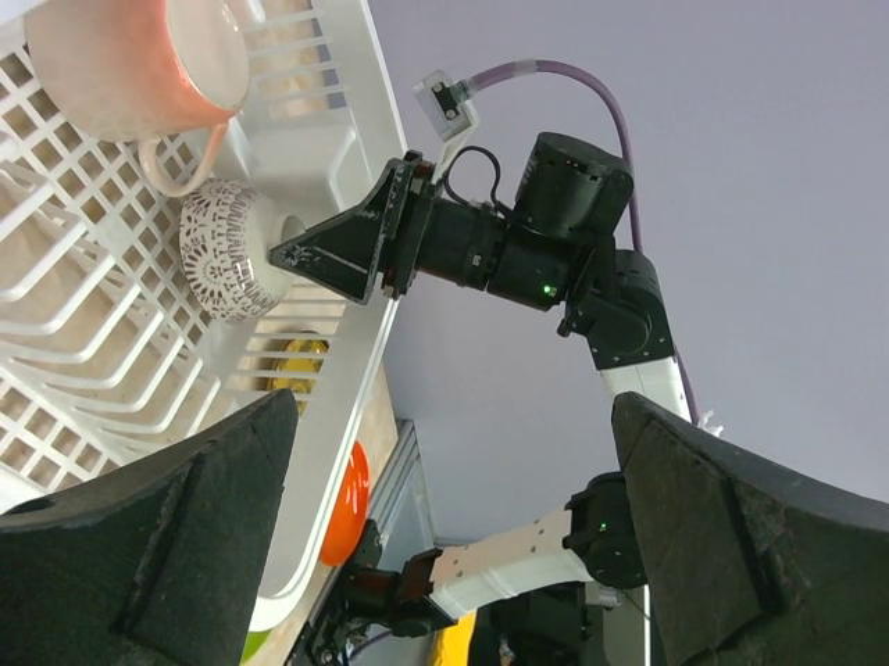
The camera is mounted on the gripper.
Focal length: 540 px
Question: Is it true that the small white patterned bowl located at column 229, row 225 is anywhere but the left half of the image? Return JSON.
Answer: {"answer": "no"}

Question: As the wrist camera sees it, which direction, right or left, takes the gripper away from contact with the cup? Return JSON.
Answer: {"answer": "right"}

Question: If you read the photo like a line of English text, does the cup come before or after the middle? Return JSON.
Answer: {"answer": "before"}

